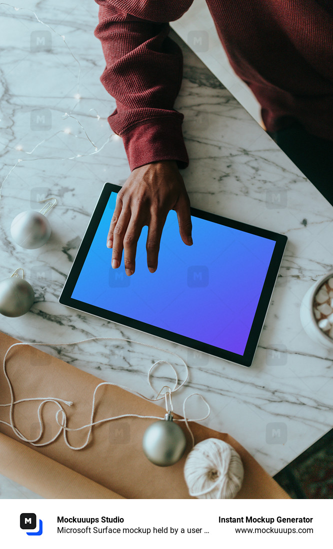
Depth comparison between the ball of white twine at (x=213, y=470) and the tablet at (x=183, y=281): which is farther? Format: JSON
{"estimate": "tablet"}
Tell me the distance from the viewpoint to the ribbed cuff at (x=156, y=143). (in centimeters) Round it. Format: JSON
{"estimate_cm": 69}
